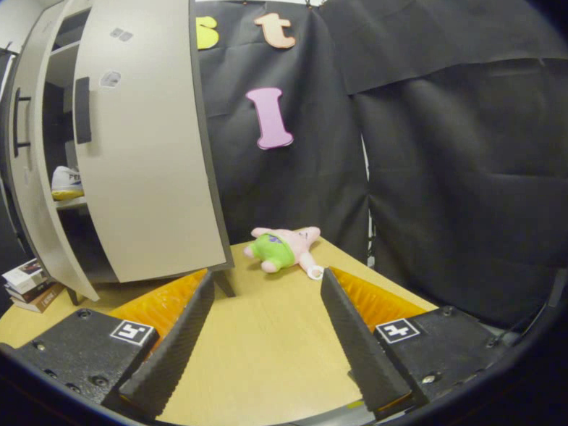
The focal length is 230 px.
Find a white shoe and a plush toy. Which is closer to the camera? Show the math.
White shoe: pixel (65, 180), depth ≈ 36.0 cm
Plush toy: pixel (280, 247), depth ≈ 65.0 cm
Comparison: 36.0 < 65.0
Closer to the camera: white shoe
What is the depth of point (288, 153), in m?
1.00
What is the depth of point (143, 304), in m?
0.09
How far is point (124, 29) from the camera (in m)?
0.32
